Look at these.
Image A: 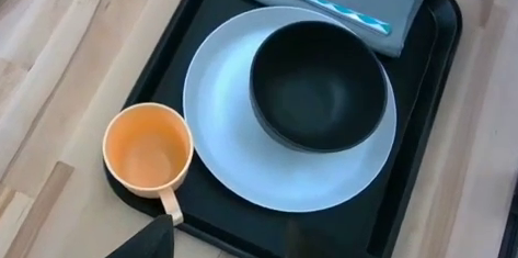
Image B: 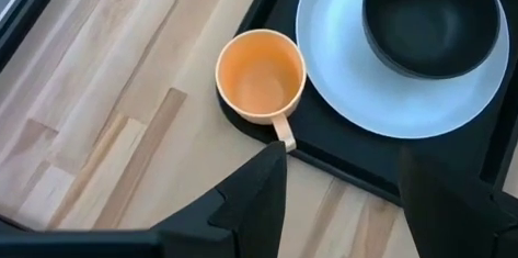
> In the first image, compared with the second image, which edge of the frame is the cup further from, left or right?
right
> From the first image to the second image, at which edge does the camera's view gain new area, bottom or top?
bottom
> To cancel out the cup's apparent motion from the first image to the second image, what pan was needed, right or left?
right
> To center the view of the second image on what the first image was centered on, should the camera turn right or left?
right
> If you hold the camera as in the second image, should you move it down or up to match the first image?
up
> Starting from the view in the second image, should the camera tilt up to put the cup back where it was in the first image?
yes
